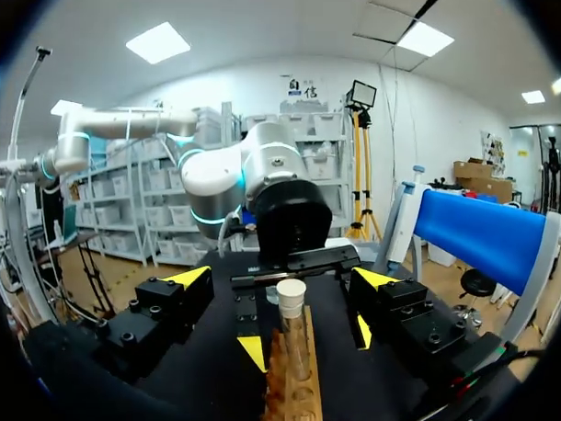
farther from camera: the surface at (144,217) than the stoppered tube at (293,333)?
yes
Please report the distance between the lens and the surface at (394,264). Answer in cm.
24.8cm
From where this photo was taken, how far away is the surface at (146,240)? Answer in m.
2.213m
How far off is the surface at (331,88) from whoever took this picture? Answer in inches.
81.8in
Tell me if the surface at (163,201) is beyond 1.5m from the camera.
yes
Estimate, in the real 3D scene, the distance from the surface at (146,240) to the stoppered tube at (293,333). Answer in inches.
110.7in
